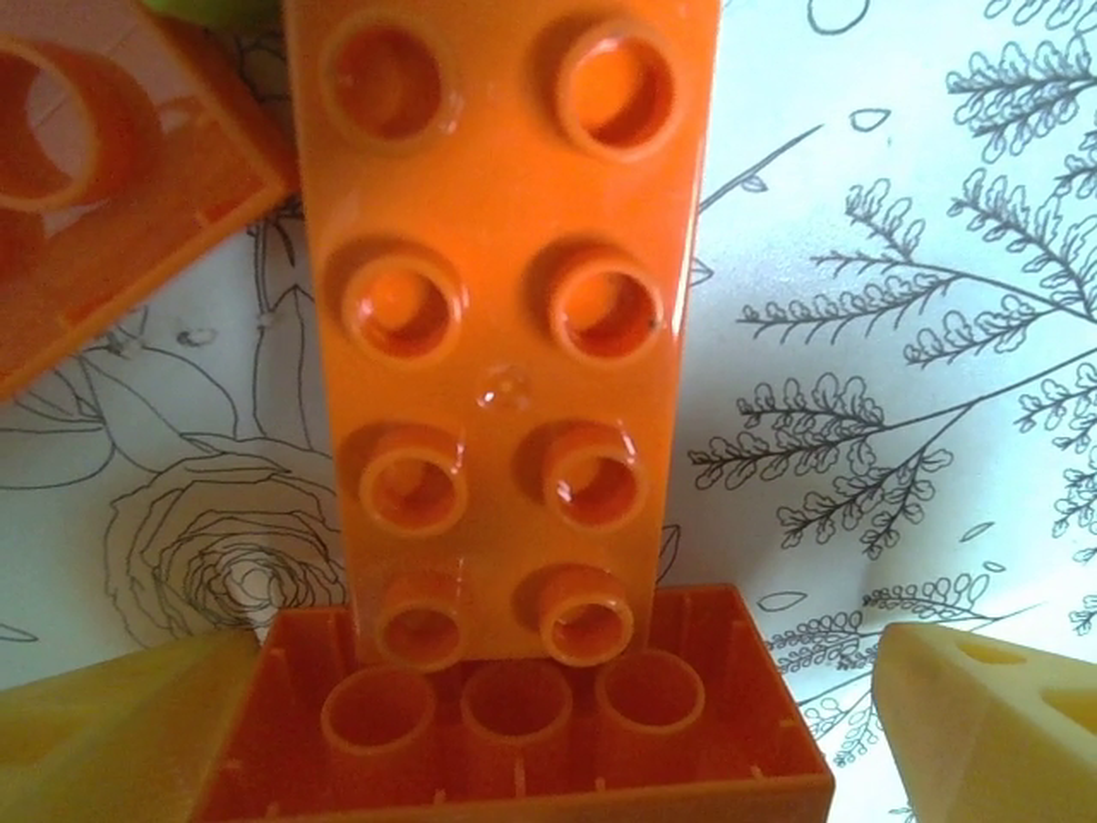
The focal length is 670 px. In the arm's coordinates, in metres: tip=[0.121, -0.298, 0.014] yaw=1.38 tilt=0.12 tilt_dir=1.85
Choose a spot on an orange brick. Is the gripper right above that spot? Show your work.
Orange brick: at (515, 755)
Where the gripper would land: (567, 657)
Offset right in the image ~ -0.008 m
Offset up in the image ~ 0.007 m (measured parallel to the ground, though from here the point appears below the landing spot)
Image right, in the arm's axes = (cos(yaw), sin(yaw)) = (cos(1.38), sin(1.38)) = (0.190, 0.982)
Image up, in the arm's axes = (-sin(yaw), cos(yaw)) = (-0.982, 0.190)
Move = offset right * image right + offset up * image up = -0.008 * (0.190, 0.982) + 0.007 * (-0.982, 0.190) = (-0.008, -0.007) m
New position = tip + move = (0.121, -0.298) + (-0.008, -0.007) = (0.113, -0.305) m
Distance to move = sqrt((-0.008)**2 + (-0.007)**2) = 0.011 m
Lined up (within 0.02 m)? 0.011 < 0.02, so yes
